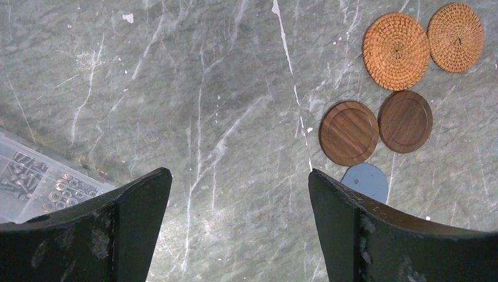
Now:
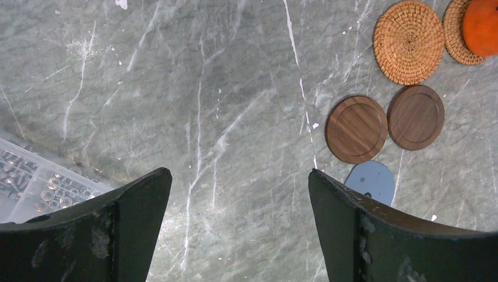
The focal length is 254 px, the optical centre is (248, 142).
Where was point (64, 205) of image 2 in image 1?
[68, 206]
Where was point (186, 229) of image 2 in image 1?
[187, 230]
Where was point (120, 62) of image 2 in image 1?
[125, 71]
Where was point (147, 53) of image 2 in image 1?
[151, 62]
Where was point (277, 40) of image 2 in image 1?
[272, 50]
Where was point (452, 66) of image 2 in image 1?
[438, 73]
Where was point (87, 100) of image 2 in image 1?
[94, 106]
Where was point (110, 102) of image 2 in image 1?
[115, 108]
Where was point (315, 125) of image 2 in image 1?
[309, 129]
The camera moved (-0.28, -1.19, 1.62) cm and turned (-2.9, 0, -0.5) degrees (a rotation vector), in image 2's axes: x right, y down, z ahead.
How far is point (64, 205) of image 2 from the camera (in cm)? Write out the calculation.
Same point in image 1: (68, 206)
Lens distortion: small
Without the rotation = (68, 206) rotated by (2.9, 0, 0.5) degrees = (70, 191)
Shift in y = 191 - 205 = -14 px
Pixels from centre = 191 - 142 = 49 px
Depth = (focal length * move down - pixels from centre * move ahead) / shift = (254 * (-1.19) - 49 * 1.62) / (-14) = (-302.26 - 79.38) / (-14) = -381.64 / (-14) = 27.3 cm
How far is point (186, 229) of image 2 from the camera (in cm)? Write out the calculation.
Same point in image 1: (187, 230)
Lens distortion: small
Without the rotation = (187, 230) rotated by (2.9, 0, 0.5) degrees = (187, 215)
Shift in y = 215 - 229 = -14 px
Pixels from centre = 215 - 142 = 73 px
Depth = (focal length * move down - pixels from centre * move ahead) / shift = (254 * (-1.19) - 73 * 1.62) / (-14) = (-302.26 - 118.26) / (-14) = -420.52 / (-14) = 30.0 cm
